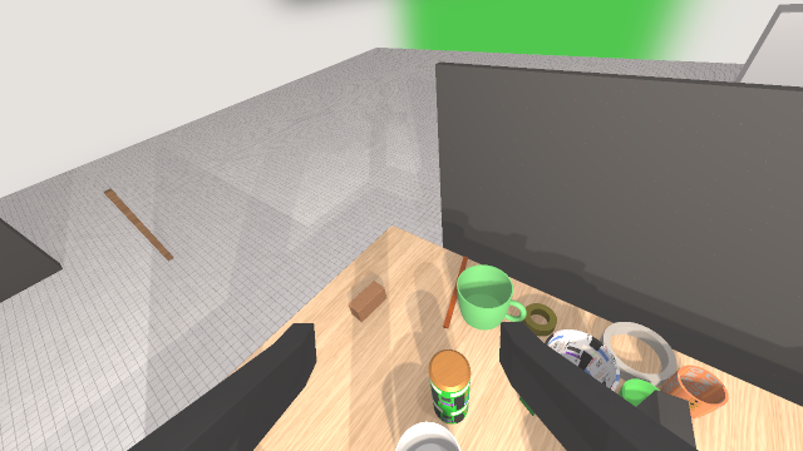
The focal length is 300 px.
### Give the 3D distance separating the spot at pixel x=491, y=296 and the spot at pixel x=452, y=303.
3in.

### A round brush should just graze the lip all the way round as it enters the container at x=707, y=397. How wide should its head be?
2in.

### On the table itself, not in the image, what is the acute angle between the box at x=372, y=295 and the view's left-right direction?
48°.

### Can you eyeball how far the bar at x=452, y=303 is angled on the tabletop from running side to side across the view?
69°.

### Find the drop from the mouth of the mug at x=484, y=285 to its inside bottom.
3in.

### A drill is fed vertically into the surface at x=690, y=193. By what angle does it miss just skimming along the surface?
0°.

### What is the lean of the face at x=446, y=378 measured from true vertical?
88°.

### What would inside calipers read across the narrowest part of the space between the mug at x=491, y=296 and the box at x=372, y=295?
6in.

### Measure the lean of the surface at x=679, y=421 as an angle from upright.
90°.

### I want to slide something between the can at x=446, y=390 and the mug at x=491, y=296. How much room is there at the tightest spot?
4in.

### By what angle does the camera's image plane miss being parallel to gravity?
41°.

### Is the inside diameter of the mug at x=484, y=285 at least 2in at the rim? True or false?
True.

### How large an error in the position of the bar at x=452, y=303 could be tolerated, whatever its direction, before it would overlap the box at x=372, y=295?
5in.

